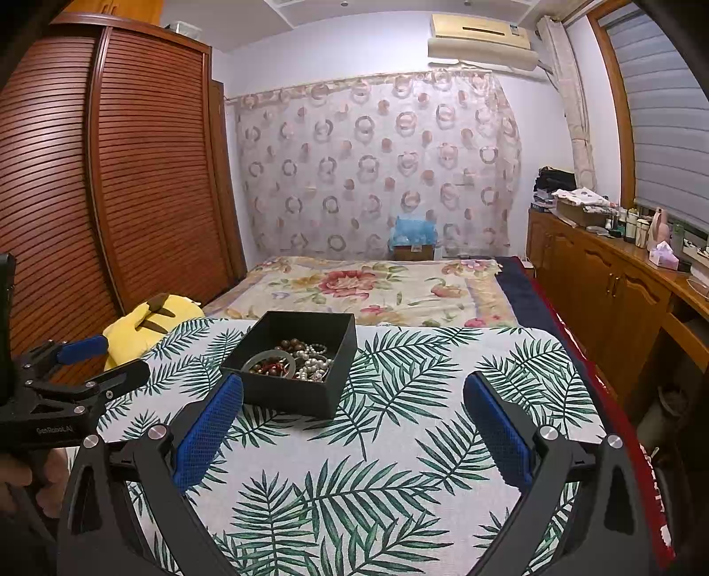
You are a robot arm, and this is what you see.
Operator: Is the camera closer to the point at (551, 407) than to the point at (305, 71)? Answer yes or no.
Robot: yes
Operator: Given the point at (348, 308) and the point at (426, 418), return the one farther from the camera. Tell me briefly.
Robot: The farther one is the point at (348, 308).
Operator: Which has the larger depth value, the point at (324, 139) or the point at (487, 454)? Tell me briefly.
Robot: The farther one is the point at (324, 139).
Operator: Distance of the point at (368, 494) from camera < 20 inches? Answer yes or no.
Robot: yes
